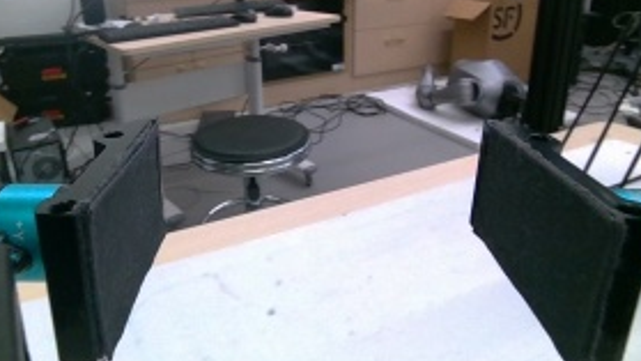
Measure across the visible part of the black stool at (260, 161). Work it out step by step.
Real size: about 23.8 cm
Edge pixels: (210, 171), (305, 154)
Size in pixels = sqrt((305 - 210)^2 + (171 - 154)^2) = 97 px
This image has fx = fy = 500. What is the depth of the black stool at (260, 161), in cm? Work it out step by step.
Depth = focal length * real size / size in pixels = 500 * 23.8 / 97 = 122.7 cm
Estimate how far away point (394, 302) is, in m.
0.36
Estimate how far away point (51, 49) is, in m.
2.56
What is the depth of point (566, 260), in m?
0.07
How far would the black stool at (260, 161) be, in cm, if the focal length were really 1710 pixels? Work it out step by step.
Depth = focal length * real size / size in pixels = 1710 * 23.8 / 97 = 419.6 cm
